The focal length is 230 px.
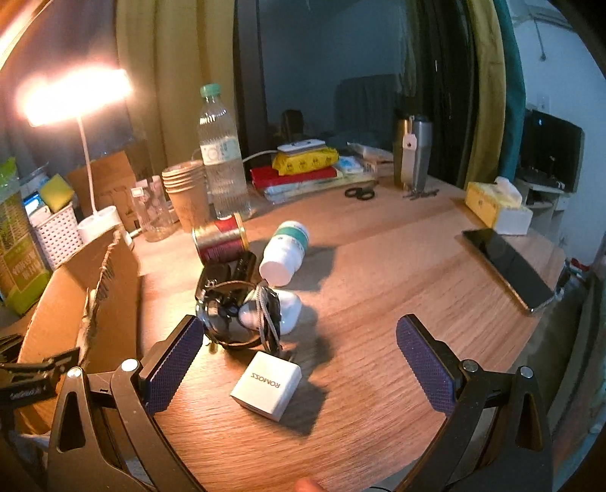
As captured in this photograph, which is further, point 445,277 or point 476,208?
point 476,208

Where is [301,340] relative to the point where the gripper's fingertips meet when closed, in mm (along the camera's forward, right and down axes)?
(59, 1, 43)

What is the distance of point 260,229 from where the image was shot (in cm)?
36.1

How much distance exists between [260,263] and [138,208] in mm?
236

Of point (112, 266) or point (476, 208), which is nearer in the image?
point (112, 266)

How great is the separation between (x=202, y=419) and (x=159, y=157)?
0.53m

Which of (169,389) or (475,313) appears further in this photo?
(475,313)

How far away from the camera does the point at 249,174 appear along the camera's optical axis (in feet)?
1.91

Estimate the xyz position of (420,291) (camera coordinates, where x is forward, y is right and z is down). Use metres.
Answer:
(0.218, 0.127, 0.046)

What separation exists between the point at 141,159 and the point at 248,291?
1.269 feet

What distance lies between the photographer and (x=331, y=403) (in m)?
0.14

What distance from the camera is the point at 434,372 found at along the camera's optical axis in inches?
2.56

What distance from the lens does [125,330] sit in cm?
16.4

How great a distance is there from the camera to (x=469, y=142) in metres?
0.76

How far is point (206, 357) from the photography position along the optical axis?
17.5cm

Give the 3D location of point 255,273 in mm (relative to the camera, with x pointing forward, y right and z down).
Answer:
(271, -52, 30)

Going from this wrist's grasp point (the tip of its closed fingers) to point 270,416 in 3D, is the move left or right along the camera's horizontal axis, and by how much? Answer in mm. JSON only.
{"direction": "left", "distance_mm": 20}

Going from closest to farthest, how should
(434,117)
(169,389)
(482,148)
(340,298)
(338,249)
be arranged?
(169,389)
(340,298)
(338,249)
(482,148)
(434,117)

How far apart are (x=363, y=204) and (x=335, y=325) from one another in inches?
10.42

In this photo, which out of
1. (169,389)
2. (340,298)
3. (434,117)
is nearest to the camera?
(169,389)

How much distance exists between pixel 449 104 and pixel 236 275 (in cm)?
109.0

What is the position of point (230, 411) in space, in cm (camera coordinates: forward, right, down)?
(13.4, -5.1, 12.0)

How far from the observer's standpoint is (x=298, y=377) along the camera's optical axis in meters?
0.15

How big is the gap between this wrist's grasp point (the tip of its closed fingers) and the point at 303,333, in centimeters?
7.6

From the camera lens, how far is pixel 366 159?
1.679 feet

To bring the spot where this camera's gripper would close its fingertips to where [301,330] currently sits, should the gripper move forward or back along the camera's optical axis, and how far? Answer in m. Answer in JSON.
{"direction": "forward", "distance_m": 0.068}

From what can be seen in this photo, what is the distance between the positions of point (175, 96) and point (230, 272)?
16.59 inches
